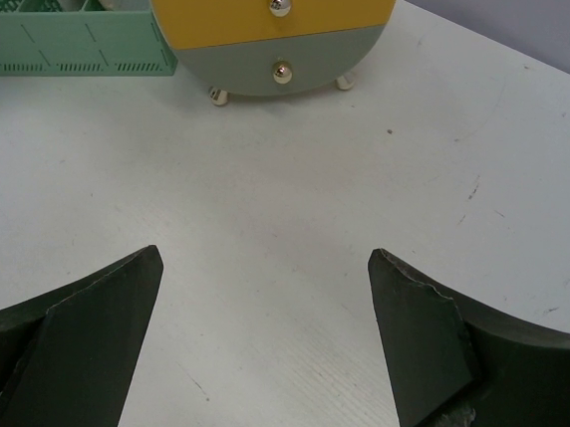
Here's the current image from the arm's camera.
the surface at (x=395, y=80) distance from lens (cm) ... 48.4
depth of the surface at (x=462, y=368) (cm) ... 7.6
the surface at (x=12, y=273) z-depth (cm) ... 37.4
